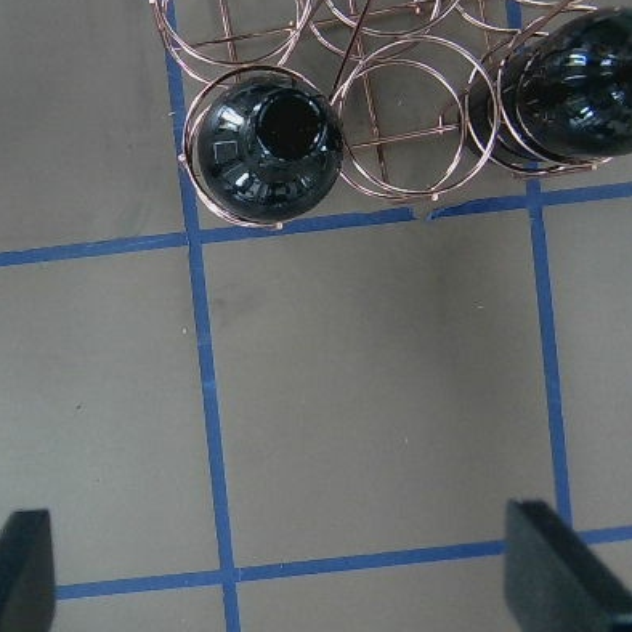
gripper lateral delta to the glossy black wine bottle located at 605,85:
right 165 millimetres
tool tip to the glossy black wine bottle located at 605,85 along axis:
190 millimetres
EE-frame vertical error the glossy black wine bottle located at 605,85:
up 116 millimetres
